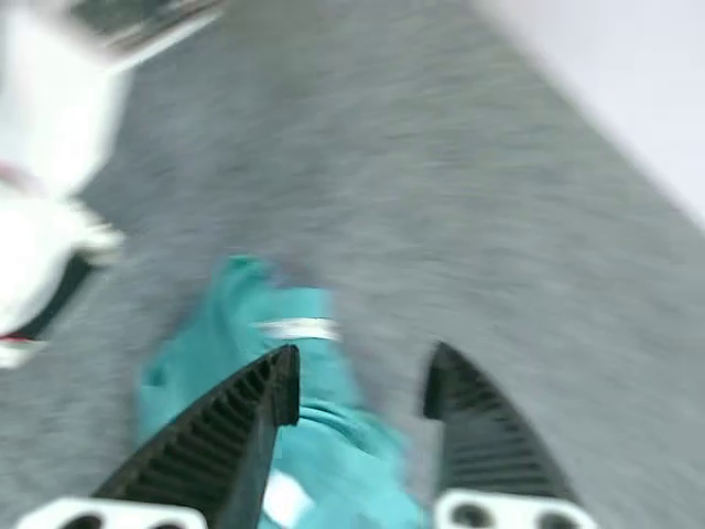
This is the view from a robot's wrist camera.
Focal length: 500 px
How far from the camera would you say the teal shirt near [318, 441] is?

The camera is 0.221 m from the teal shirt near [318, 441].

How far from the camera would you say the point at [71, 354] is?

The camera is 0.253 m from the point at [71, 354].

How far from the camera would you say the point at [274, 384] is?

The camera is 0.111 m from the point at [274, 384].

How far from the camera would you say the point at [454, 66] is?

The camera is 0.343 m from the point at [454, 66].

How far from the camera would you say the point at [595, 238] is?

The camera is 0.315 m from the point at [595, 238].

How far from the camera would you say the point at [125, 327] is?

The camera is 0.261 m from the point at [125, 327].

